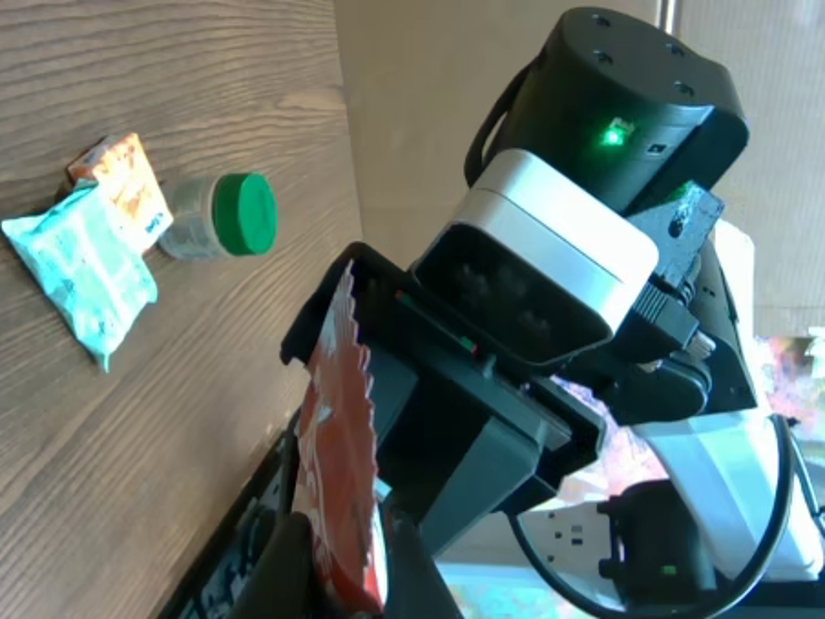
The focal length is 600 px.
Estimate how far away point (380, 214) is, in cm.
93.9
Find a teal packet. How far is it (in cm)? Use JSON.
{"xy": [93, 276], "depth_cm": 38.7}
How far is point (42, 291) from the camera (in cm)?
37.7
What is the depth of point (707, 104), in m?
0.177
